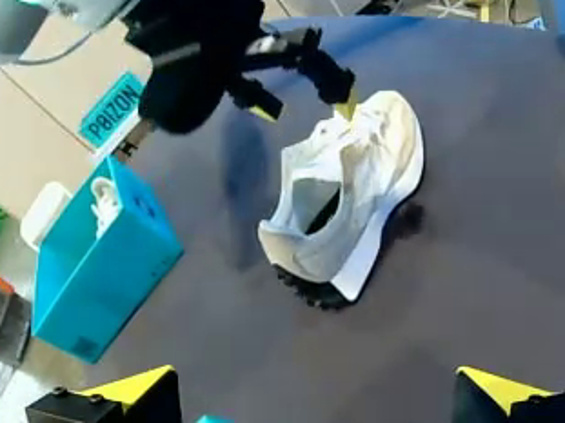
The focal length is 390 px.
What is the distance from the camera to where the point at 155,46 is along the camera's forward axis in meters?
0.23

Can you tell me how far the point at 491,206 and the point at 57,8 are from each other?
41.5 cm

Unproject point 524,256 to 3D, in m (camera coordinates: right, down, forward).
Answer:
(0.227, 0.041, 0.309)

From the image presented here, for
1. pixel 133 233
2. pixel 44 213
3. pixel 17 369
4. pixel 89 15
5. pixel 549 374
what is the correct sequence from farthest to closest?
pixel 17 369, pixel 44 213, pixel 133 233, pixel 549 374, pixel 89 15

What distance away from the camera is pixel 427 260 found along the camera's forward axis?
373 mm

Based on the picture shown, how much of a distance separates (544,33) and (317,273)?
0.51m

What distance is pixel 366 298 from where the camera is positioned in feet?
1.29

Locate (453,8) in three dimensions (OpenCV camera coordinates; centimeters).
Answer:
(105.6, -132.4, 203.7)

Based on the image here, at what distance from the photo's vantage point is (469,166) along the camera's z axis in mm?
408

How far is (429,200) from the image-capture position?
16.31 inches

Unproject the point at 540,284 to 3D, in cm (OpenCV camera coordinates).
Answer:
(23.1, 6.4, 28.5)

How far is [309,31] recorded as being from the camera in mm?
236

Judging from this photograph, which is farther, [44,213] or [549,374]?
[44,213]

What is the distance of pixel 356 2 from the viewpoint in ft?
8.04

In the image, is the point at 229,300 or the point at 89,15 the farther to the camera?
the point at 229,300

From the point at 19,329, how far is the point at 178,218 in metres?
3.72

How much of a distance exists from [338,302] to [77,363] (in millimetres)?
2587

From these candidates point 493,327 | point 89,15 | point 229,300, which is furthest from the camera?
point 229,300

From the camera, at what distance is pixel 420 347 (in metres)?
0.32

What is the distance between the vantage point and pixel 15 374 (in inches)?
117.83

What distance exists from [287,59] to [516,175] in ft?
0.92

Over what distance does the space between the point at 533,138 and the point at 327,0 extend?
2.41m

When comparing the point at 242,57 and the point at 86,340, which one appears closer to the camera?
the point at 242,57
